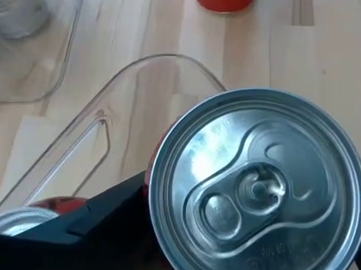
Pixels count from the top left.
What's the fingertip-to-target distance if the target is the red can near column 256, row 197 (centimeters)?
2.9

